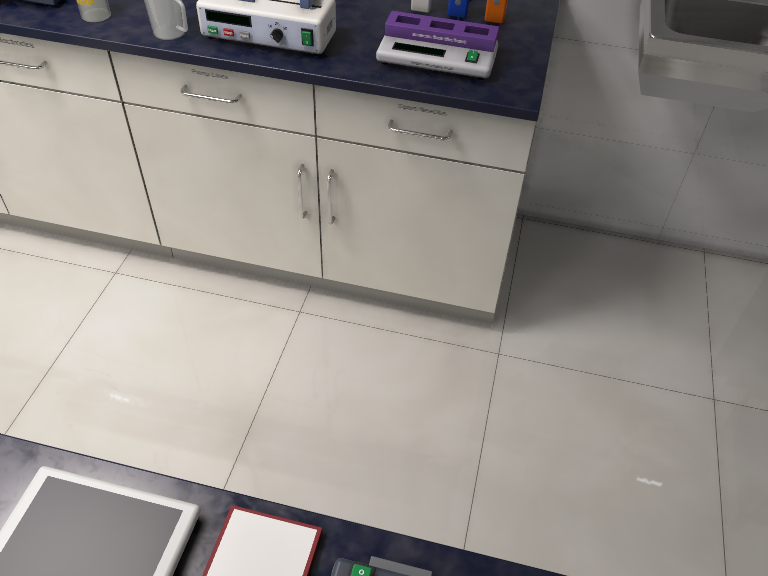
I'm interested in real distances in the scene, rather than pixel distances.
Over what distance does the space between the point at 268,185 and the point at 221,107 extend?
26.2 centimetres

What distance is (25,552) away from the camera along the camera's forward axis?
94.2cm

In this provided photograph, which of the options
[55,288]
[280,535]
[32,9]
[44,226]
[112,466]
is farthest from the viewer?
[44,226]

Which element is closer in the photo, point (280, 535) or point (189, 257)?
point (280, 535)

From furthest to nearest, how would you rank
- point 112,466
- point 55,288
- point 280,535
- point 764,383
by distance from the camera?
point 55,288
point 764,383
point 112,466
point 280,535

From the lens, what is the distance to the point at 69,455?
3.491 ft

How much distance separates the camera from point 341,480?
1978 mm

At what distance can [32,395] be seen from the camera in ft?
6.985

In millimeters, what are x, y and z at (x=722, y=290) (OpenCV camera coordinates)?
(1144, 8, 2492)

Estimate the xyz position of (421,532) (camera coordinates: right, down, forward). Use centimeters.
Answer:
(9.6, 62.6, 188.7)

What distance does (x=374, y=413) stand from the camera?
2123mm

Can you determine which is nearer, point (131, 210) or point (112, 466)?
point (112, 466)

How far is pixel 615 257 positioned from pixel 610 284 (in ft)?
0.450

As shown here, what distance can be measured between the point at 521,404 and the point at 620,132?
943mm

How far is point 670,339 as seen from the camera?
234.1 centimetres

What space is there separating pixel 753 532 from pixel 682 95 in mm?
1163

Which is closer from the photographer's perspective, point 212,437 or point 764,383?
point 212,437

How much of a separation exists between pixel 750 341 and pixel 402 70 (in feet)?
4.705

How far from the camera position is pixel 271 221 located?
2.196 metres

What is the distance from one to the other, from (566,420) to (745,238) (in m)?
1.010

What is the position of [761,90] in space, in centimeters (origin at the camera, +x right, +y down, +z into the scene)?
(92.0, -48.1, 179.7)

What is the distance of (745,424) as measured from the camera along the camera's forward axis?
213.5 centimetres

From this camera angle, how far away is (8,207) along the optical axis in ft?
8.053
